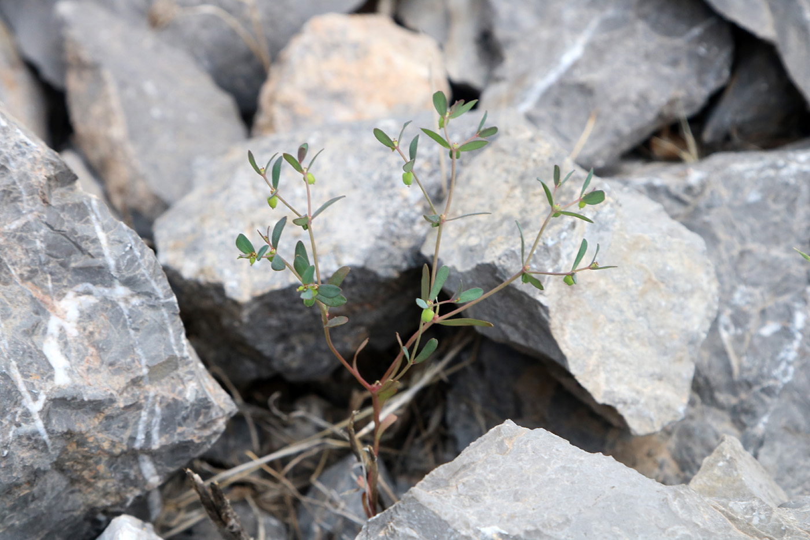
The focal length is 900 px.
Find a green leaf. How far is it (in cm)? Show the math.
Location: (465, 322)
Edges: (438, 321), (494, 325)
Span in the image = √((494 − 438)² + (325 − 321)²) = 56 px
Physical span ≈ 1.5 cm
Distance from the camera = focal length × physical span ÷ span in the image = 900 × 1.5 ÷ 56 = 24.1 cm
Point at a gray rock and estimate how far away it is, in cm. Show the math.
Location: (607, 305)
Edges: (469, 165), (690, 384)
Span in the image = √((690 − 469)² + (384 − 165)²) = 311 px
Physical span ≈ 10.0 cm
Distance from the camera = focal length × physical span ÷ span in the image = 900 × 10.0 ÷ 311 = 28.9 cm
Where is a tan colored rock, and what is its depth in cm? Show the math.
Location: (349, 74)
Edges: (261, 92), (441, 56)
Span in the image = √((441 − 261)² + (92 − 56)²) = 184 px
Physical span ≈ 8.4 cm
Distance from the camera = focal length × physical span ÷ span in the image = 900 × 8.4 ÷ 184 = 41.1 cm
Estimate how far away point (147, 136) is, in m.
0.40
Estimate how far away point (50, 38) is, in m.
0.43
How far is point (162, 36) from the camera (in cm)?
43.9
